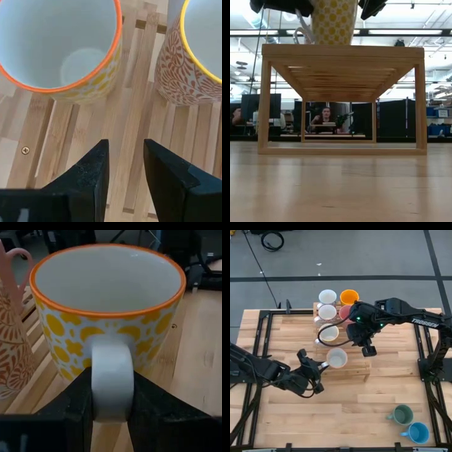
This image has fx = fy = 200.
Of the point at column 92, row 300 and the point at column 104, row 358, the one with the larger depth is the point at column 92, row 300.
The point at column 32, row 356 appears at a camera distance of 20.3 centimetres.
The straight-line distance between the point at column 58, row 362 and the point at column 32, row 356 is 9.5 centimetres.
The range from the camera to the point at column 58, row 362 is 12.2 centimetres.
